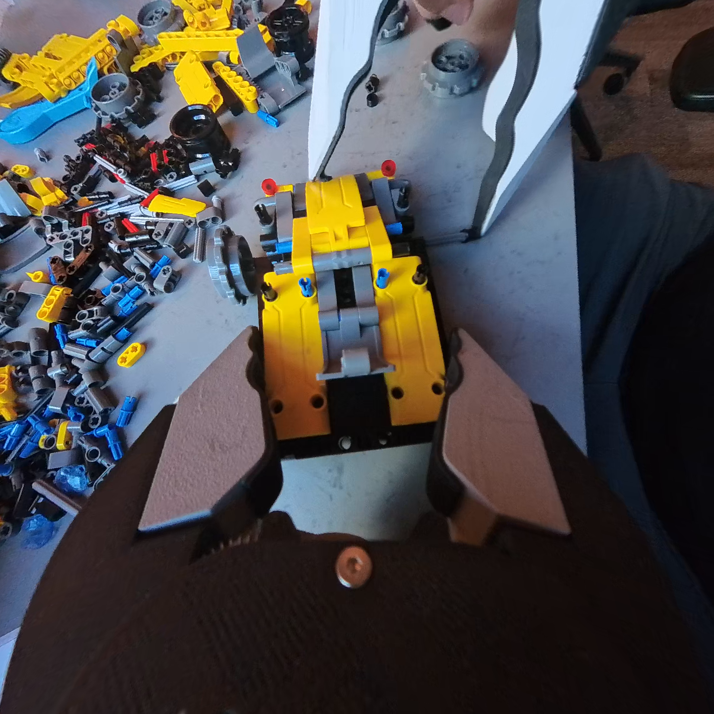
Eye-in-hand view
When you look at this photo, can you tell me which of the two, pixel [676, 151] or pixel [517, 508], is positioned farther away from the camera that took it?
pixel [676, 151]
Find the distance between pixel [490, 76] and the camera. Answer in cm. Leave out the unit.
20.0
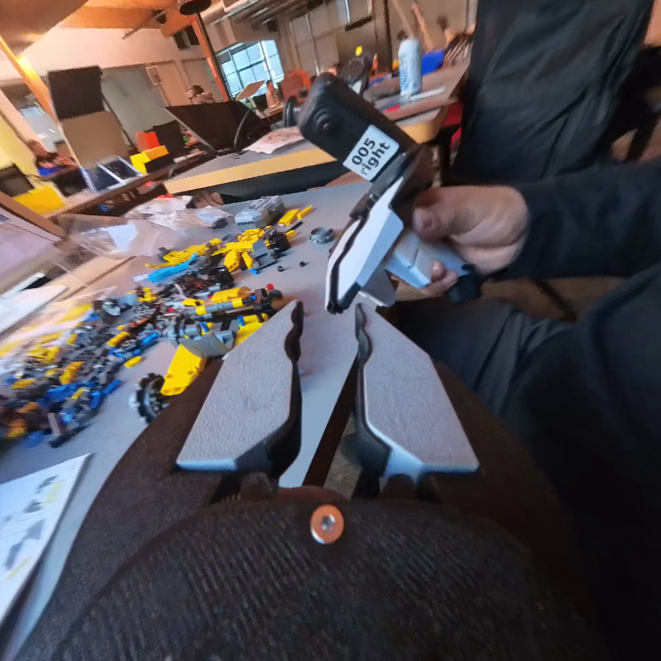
When you look at this photo, can you tell me which of the two, pixel [160, 312] or pixel [644, 51], is positioned farther away from the camera that took it?
pixel [644, 51]
Find the distance between pixel [595, 138] and the camera. Answer in cm. Leave out the unit.
65.5
